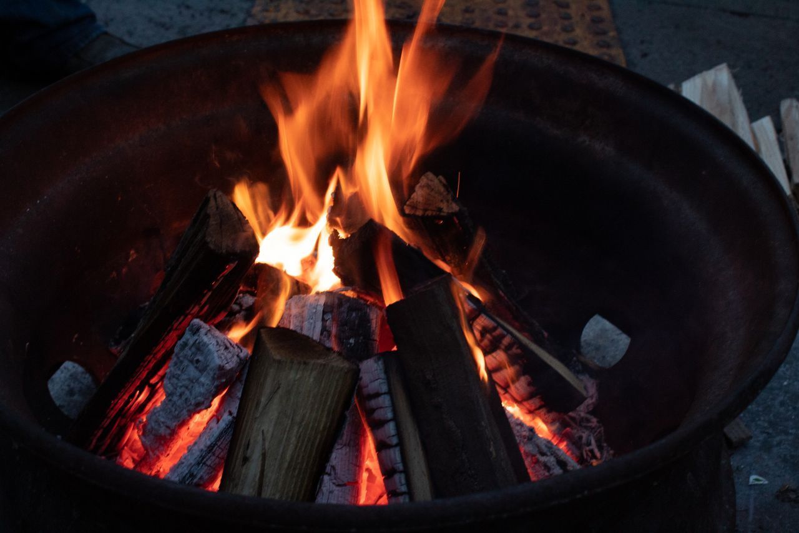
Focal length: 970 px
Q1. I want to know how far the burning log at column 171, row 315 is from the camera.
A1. Approx. 781 mm.

